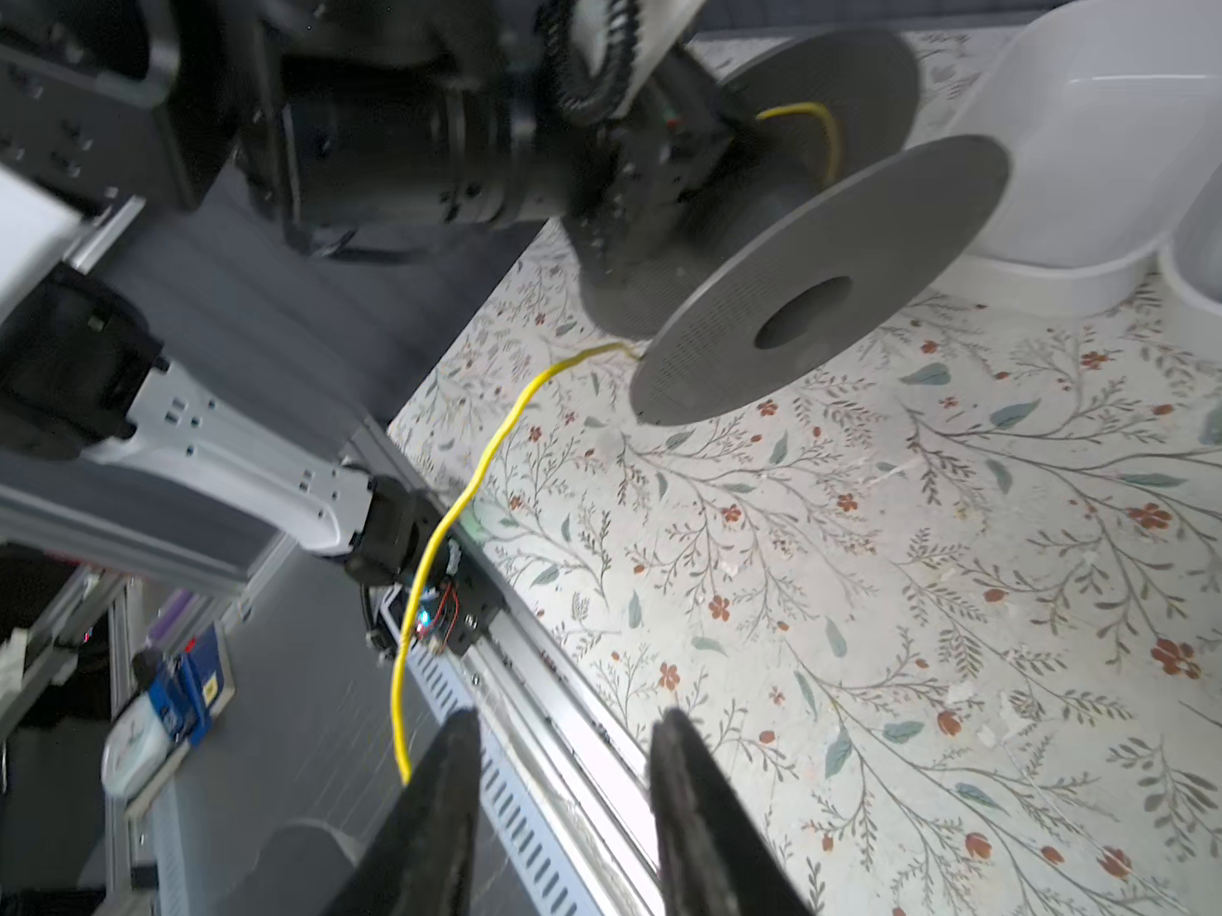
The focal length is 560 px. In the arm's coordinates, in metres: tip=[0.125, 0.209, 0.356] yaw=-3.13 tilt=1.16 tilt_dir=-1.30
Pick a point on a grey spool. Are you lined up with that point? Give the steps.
Grey spool: at (853, 254)
Spot straight below the gripper: (852, 815)
Gap right in the image ≈ 0.084 m
Gap up in the image ≈ 0.182 m
Image right, in the arm's axes = (cos(yaw), sin(yaw)) = (cos(-3.13), sin(-3.13)) = (-1.000, -0.012)
Image up, in the arm's axes = (-sin(yaw), cos(yaw)) = (0.012, -1.000)
Move = gap right × image right + gap up × image up = 0.084 × (-1.000, -0.012) + 0.182 × (0.012, -1.000) = (-0.082, -0.183) m
New position = tip + move = (0.125, 0.209) + (-0.082, -0.183) = (0.043, 0.026) m
Length of the move = √((-0.082)² + (-0.183)²) = 0.201 m
Lined up (within 0.02 m)? 0.201 ≥ 0.02, so no
